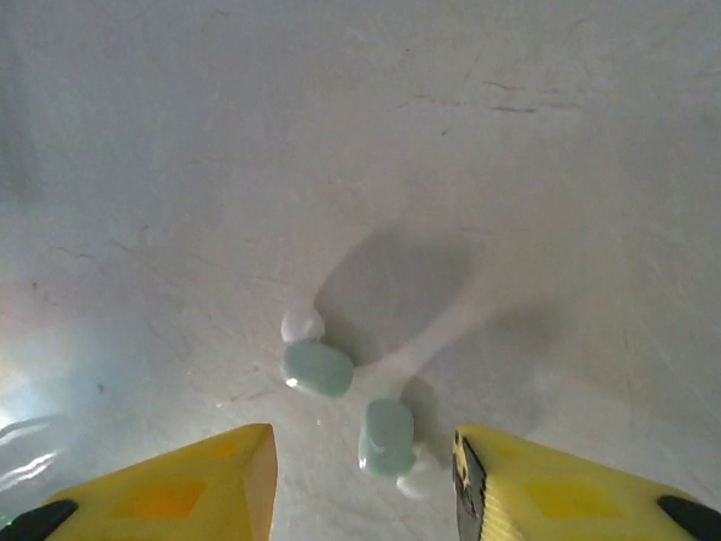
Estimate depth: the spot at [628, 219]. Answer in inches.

3.8

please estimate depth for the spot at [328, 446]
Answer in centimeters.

15.1

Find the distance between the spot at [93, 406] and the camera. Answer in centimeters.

22.3

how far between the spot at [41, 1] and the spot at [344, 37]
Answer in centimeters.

14.1

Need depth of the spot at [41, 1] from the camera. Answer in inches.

7.1

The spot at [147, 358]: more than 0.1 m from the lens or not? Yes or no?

Yes.

